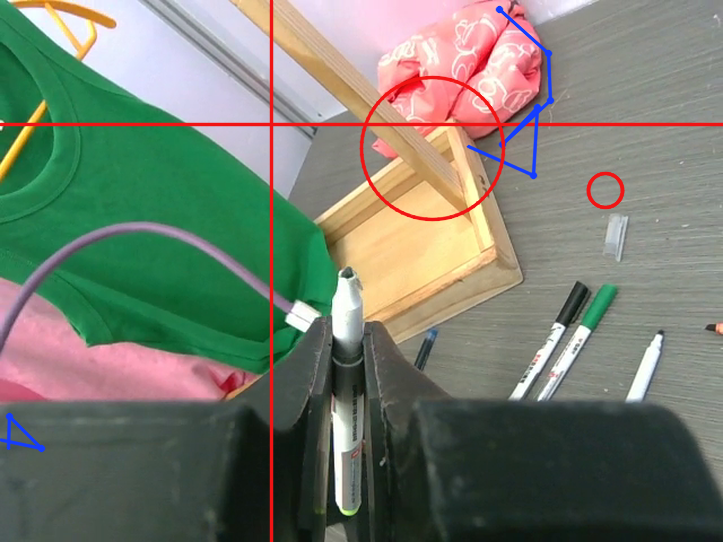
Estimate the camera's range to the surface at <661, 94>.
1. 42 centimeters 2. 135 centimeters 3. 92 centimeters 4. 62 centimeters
1. 42 centimeters
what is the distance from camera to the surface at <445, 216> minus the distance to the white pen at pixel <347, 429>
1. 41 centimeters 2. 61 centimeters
1. 41 centimeters
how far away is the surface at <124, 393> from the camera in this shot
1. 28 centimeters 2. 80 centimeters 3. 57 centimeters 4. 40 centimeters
3. 57 centimeters
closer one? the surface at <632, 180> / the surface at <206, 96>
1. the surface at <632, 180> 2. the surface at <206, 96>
1. the surface at <632, 180>
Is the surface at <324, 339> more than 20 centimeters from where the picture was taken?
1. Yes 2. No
2. No
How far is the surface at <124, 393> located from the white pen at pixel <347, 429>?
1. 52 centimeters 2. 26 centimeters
1. 52 centimeters
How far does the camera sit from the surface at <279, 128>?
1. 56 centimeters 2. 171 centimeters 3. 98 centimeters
3. 98 centimeters
